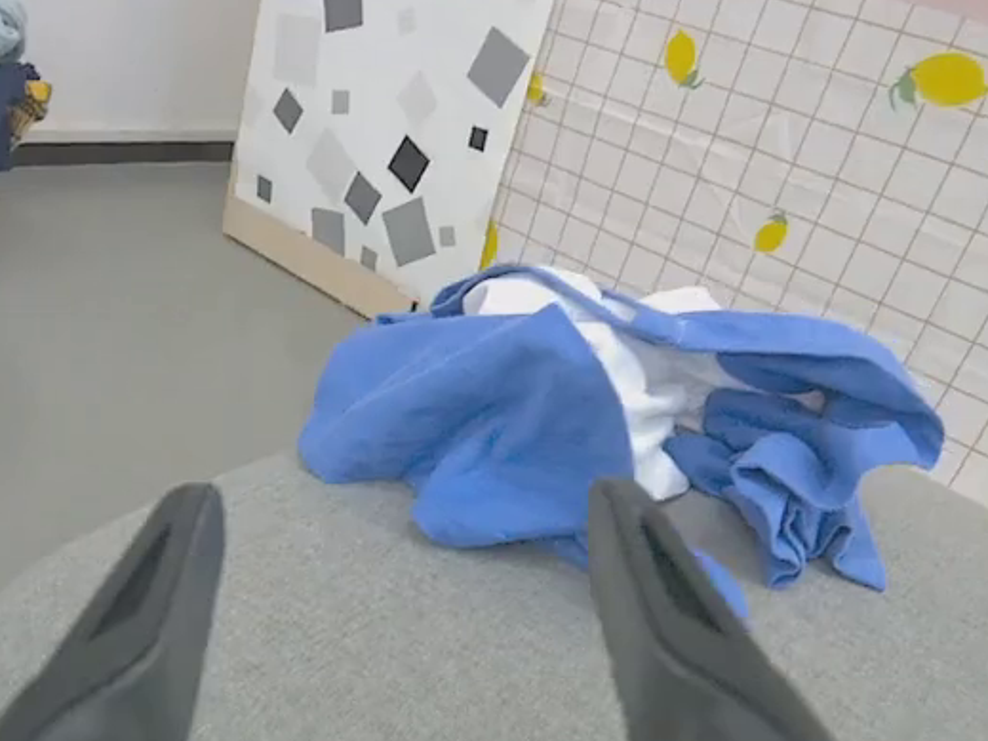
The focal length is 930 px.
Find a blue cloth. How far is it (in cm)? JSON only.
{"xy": [463, 410], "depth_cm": 38.6}
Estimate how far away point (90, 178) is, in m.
1.807
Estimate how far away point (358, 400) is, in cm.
42.1
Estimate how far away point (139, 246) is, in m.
1.575
